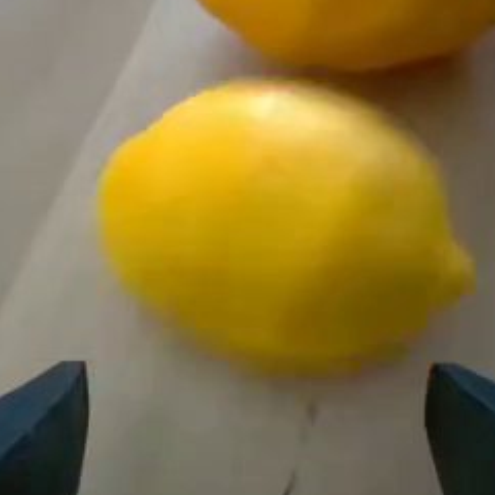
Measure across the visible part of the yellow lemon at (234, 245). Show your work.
Physical span ≈ 6.3 cm
Edges: (121, 286), (438, 174)
Span in the image = √((438 − 121)² + (286 − 174)²) = 336 px
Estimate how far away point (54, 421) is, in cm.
8.8
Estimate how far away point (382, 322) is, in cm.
12.0
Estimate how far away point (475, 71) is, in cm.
16.3
